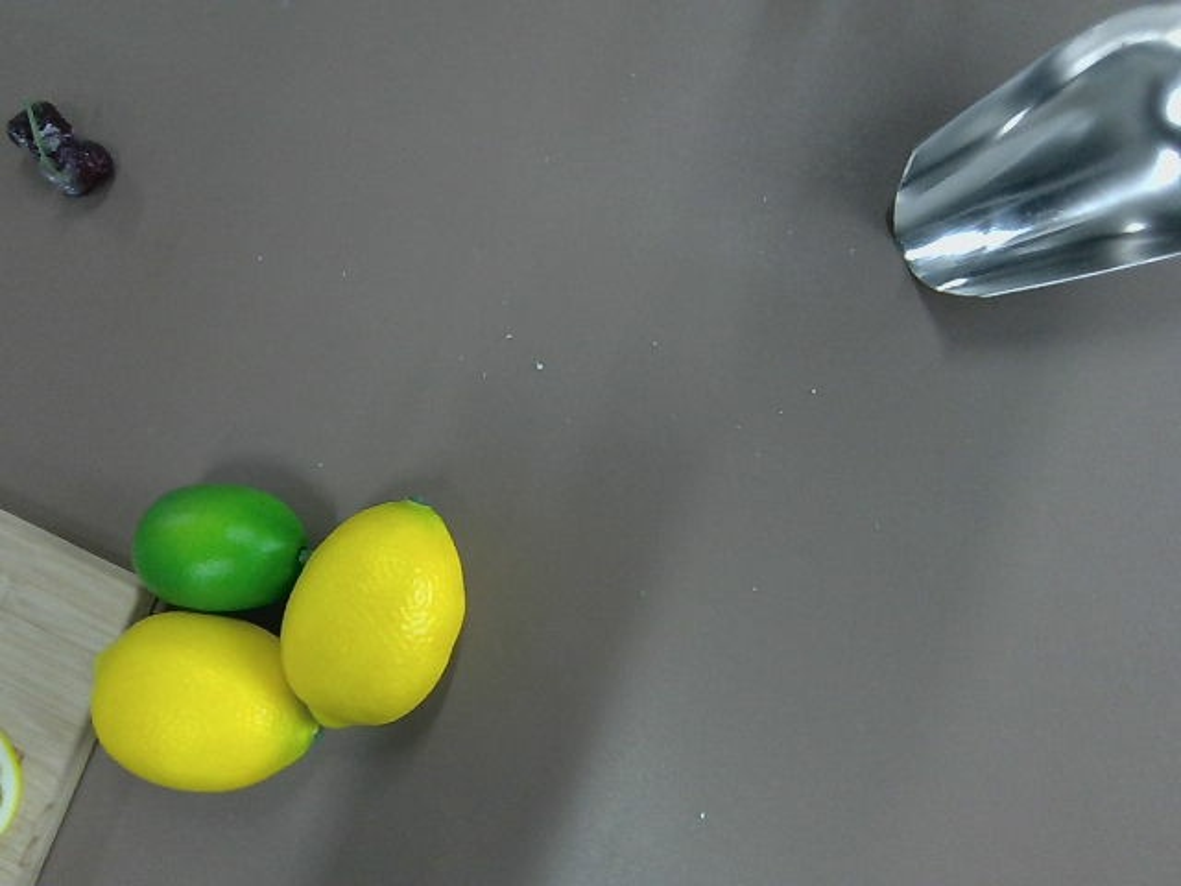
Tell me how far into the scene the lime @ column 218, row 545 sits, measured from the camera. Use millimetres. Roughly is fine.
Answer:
Roughly 336 millimetres.
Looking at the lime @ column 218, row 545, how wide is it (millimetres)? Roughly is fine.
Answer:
Roughly 66 millimetres.
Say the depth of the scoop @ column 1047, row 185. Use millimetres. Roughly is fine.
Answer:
Roughly 344 millimetres.
